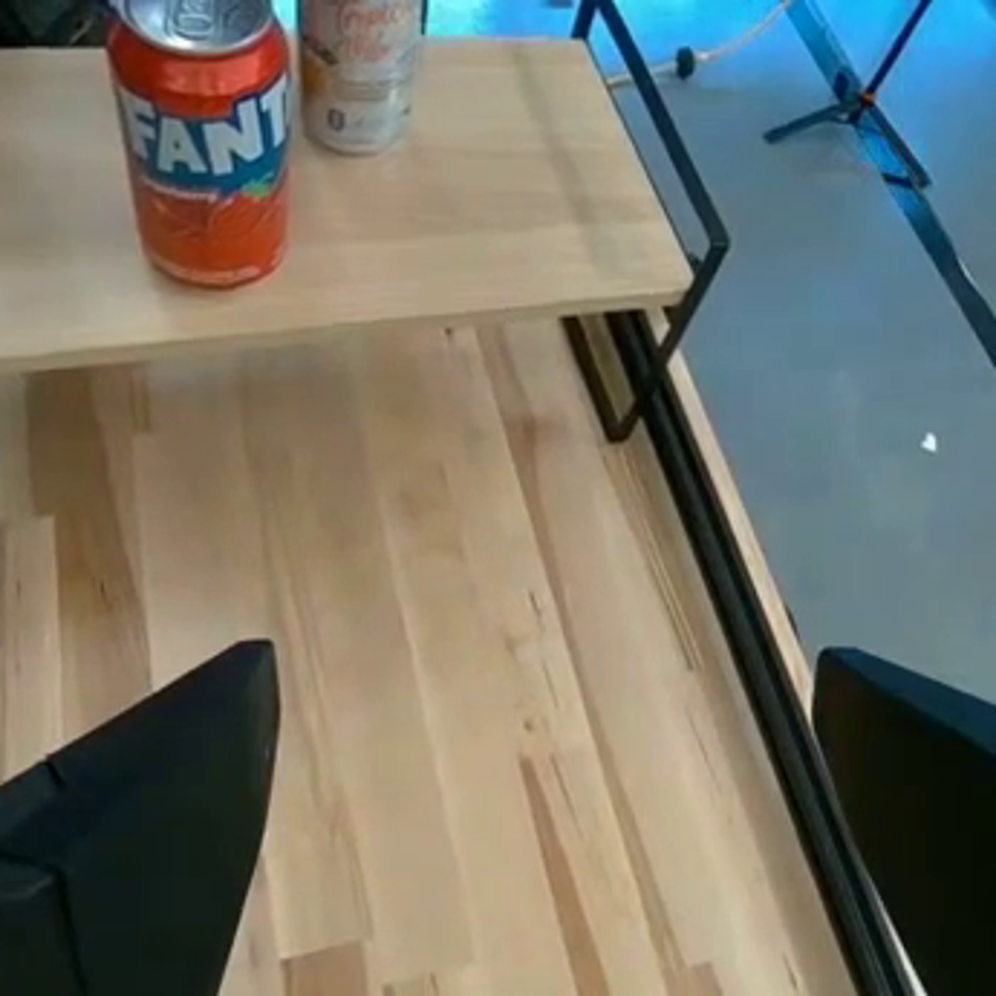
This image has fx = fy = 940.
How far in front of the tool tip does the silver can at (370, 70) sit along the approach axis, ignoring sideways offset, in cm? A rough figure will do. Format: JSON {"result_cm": 40}
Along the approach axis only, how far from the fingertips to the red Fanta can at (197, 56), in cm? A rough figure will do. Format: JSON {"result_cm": 26}
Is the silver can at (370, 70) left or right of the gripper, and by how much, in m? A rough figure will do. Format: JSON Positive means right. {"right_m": -0.07}
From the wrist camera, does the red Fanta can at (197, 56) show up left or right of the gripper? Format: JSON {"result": "left"}
